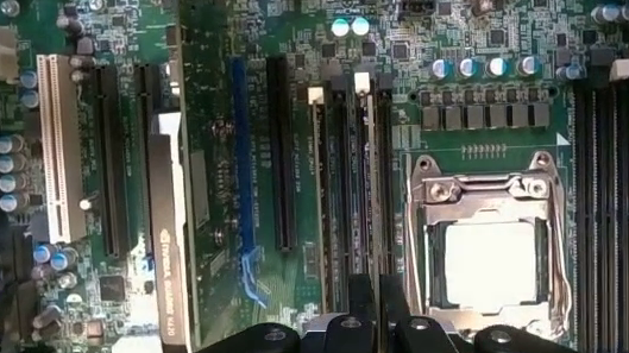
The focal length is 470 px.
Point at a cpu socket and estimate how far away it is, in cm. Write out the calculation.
Position in the image: (484, 244)
Opposite edges: (407, 245), (563, 245)
Size in pixels = 563 - 407 = 156 px
Actual size ≈ 7.4 cm
Distance from the camera = focal length · actual size / size in pixels = 470 · 7.4 / 156 = 22.3 cm
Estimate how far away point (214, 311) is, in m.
0.173
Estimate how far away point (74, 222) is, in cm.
21.4
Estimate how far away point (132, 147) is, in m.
0.223
